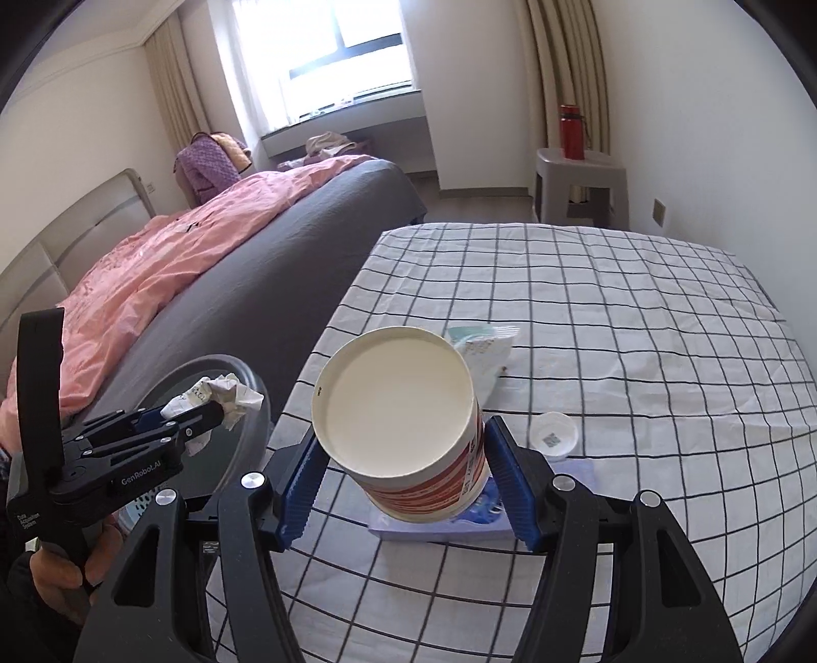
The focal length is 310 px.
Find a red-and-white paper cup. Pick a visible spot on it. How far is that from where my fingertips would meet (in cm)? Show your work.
Where the fingertips would meet: at (411, 428), depth ≈ 12.9 cm
Red-and-white paper cup: at (395, 408), depth ≈ 9.5 cm
Ahead = object depth − fingertip depth = 9.5 − 12.9 = -3.4 cm
Right of the fingertips ≈ -0.5 cm
Down from the fingertips ≈ -1.6 cm
Distance = √(ahead² + right² + down²) = √((-3.4)² + (-0.5)² + (-1.6)²) = 3.8 cm
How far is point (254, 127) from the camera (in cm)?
190.1
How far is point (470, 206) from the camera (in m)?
1.721
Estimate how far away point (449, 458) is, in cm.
8.6
